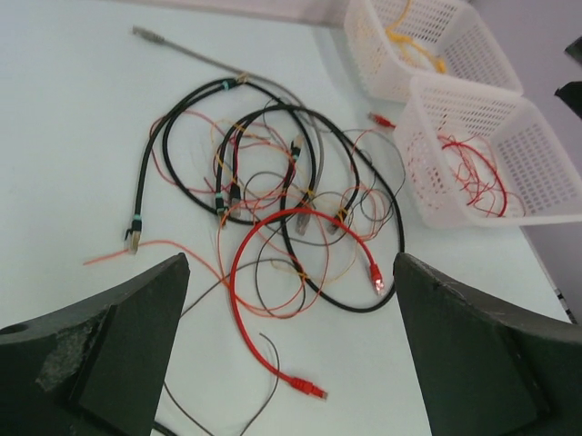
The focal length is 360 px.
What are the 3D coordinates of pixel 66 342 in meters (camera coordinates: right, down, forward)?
(-0.046, 0.025, 0.071)

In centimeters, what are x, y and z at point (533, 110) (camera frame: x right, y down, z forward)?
(46.8, -21.6, 68.9)

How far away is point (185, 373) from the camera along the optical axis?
36.1 cm

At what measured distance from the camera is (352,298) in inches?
18.58

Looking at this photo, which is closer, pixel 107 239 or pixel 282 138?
pixel 107 239

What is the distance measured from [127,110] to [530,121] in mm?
725

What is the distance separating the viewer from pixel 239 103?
0.530 m

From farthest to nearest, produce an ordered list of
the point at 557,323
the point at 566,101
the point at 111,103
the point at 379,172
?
the point at 379,172 → the point at 111,103 → the point at 566,101 → the point at 557,323

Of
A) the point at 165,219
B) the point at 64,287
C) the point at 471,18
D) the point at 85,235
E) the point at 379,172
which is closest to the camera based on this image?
the point at 64,287

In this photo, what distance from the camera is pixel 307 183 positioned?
1.695 ft

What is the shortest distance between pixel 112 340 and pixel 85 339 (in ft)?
0.039

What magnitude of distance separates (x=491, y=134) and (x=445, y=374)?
77.2 cm

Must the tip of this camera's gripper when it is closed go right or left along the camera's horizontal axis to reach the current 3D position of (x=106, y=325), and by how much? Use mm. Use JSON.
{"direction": "left", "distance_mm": 43}

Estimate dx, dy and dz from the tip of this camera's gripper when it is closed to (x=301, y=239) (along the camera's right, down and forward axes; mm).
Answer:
(12, 8, 328)

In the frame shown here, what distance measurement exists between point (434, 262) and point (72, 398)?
55.1 cm

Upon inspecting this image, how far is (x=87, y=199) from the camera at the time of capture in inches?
15.39

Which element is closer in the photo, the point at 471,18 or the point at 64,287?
the point at 64,287

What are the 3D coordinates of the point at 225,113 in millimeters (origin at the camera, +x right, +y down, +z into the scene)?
(-99, -155, 513)

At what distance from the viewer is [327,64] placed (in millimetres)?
647

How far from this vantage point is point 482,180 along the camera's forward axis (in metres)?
0.688

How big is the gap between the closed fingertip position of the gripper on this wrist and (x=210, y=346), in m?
0.274

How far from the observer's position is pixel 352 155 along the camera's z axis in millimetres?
562

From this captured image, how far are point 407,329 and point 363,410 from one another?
340 millimetres

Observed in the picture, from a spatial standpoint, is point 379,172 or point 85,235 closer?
point 85,235

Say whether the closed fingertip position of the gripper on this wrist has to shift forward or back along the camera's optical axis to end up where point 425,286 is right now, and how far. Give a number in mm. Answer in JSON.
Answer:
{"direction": "back", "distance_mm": 34}

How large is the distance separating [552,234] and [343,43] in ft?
1.840

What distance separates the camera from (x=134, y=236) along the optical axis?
0.384 meters
